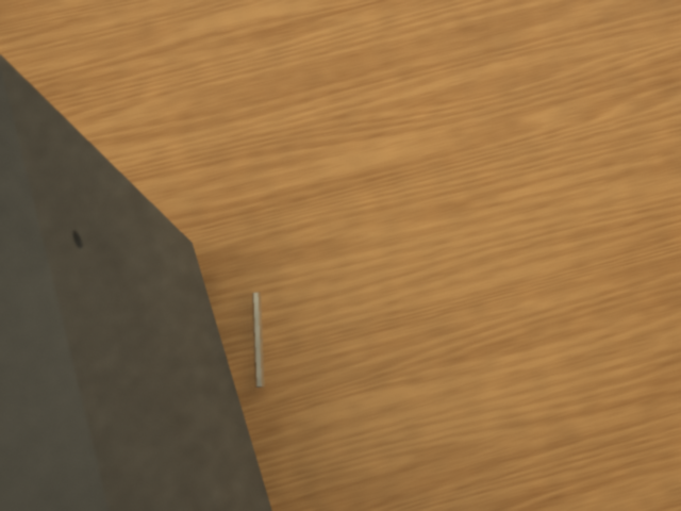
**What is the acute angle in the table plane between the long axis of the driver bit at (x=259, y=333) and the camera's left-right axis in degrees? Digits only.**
86

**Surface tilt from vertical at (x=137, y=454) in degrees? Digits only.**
0

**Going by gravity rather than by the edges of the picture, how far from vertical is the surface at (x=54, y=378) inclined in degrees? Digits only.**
90

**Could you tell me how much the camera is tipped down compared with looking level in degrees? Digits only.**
78

